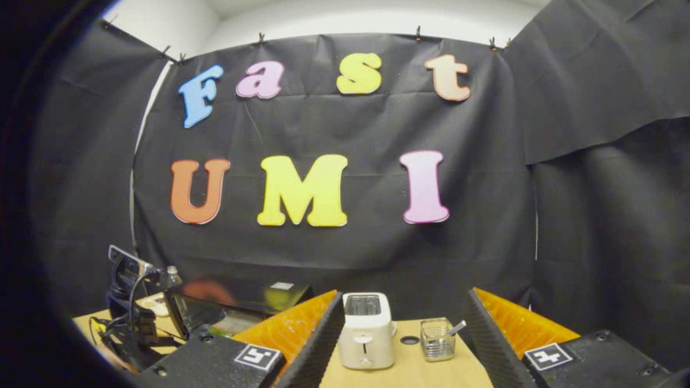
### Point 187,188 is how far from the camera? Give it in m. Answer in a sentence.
The camera sees point 187,188 at a depth of 1.026 m.

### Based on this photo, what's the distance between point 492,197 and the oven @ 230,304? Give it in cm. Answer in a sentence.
In the real scene, point 492,197 and the oven @ 230,304 are separated by 99.1 cm, point to point.

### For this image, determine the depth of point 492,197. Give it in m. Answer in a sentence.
The range from the camera to point 492,197 is 0.876 m.

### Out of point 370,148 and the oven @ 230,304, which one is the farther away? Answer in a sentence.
Between the oven @ 230,304 and point 370,148, the one that lies farther from the camera is point 370,148.

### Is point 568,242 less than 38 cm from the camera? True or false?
False.

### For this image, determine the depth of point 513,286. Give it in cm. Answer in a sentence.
Point 513,286 has a depth from the camera of 79.0 cm.

